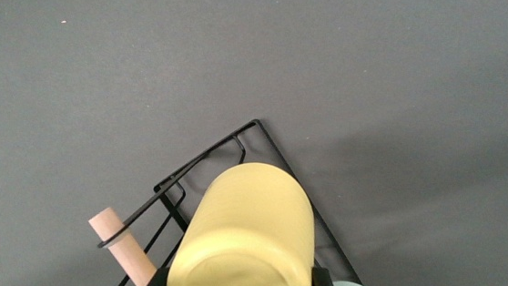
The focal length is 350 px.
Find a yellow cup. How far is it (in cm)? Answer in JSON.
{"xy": [242, 264], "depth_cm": 13.1}
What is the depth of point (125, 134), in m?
0.360
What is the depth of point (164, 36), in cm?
32.9
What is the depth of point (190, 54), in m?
0.329
